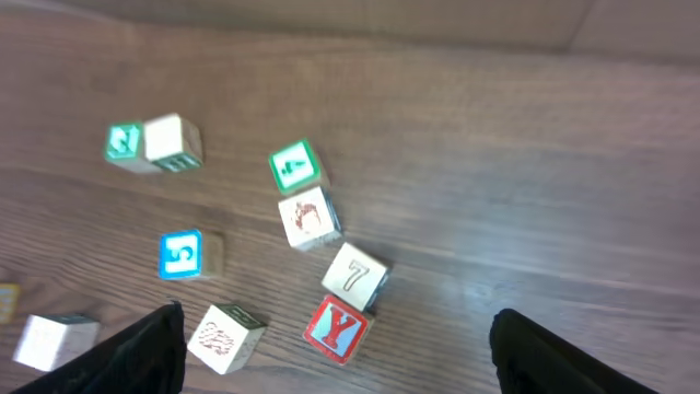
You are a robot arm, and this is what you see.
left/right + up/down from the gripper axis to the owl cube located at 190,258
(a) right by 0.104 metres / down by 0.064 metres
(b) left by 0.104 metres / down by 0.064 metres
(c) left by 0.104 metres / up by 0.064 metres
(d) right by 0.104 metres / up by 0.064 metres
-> b
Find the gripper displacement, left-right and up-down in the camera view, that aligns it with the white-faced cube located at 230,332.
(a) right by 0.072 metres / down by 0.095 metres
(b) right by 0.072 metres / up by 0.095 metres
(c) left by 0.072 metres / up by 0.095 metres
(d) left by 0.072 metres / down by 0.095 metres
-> d
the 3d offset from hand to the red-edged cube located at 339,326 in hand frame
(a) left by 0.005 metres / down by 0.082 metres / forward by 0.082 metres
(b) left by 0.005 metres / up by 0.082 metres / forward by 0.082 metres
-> a
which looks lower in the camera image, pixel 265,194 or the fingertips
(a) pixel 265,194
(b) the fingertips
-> b
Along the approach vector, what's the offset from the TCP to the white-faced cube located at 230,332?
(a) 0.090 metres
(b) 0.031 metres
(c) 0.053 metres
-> a
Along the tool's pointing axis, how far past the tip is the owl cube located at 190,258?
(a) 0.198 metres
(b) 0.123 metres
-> b
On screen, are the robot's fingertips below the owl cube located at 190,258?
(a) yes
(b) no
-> a
